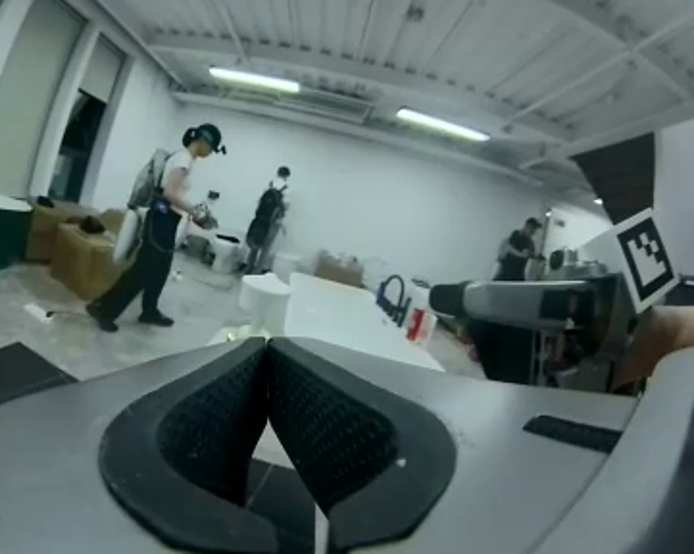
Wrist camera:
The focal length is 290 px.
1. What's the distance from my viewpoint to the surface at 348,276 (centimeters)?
410.2
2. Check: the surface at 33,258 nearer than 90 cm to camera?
nope
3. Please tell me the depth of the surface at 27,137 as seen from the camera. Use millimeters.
1492
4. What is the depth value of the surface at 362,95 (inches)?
140.8
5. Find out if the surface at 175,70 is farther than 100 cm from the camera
yep
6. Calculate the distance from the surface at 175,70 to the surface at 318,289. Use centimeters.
384.4
